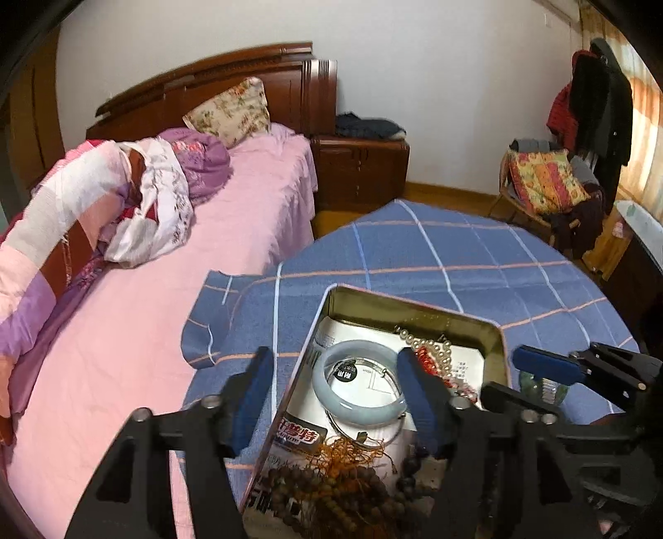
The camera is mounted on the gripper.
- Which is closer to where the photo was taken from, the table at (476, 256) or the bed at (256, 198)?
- the table
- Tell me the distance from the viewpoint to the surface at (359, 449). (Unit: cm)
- 14.8 cm
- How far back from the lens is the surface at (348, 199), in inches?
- 55.9 in
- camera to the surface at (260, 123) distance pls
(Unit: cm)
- 103.9 cm
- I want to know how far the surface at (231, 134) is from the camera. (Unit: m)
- 1.005 m
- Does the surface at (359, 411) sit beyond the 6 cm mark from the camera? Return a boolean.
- true
